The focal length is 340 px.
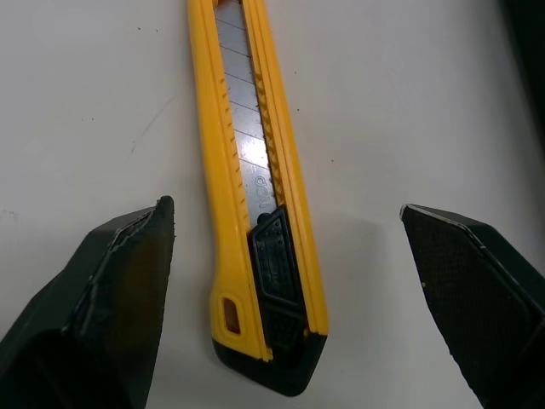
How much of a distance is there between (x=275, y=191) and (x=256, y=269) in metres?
0.025

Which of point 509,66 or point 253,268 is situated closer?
point 253,268

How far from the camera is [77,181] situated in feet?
0.355

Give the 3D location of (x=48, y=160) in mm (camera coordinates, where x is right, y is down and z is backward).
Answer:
(-73, -14, -109)

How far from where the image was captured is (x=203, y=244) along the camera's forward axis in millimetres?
106

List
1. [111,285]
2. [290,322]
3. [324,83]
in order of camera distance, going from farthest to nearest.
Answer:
[324,83], [290,322], [111,285]

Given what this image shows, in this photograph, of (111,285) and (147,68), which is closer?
(111,285)

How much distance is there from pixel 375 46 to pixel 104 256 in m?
0.117

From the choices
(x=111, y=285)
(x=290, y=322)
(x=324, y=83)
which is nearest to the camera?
(x=111, y=285)

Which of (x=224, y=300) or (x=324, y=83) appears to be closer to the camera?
(x=224, y=300)

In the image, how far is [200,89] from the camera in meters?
0.106

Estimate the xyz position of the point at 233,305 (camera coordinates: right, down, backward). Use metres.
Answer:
(-0.011, 0.029, -0.094)

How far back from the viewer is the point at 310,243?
0.101 metres

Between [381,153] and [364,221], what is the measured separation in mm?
25

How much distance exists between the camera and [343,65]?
12.2 cm

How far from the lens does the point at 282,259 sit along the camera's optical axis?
98mm

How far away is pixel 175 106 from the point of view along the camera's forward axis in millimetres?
113

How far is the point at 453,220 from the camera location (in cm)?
7.6

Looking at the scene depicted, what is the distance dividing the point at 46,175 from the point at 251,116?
0.069 meters

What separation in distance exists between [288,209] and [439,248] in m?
0.042

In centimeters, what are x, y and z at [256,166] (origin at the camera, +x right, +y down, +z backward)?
(-0.5, -1.2, -10.7)

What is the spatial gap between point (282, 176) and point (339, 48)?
56 mm

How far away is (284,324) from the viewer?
0.311 feet
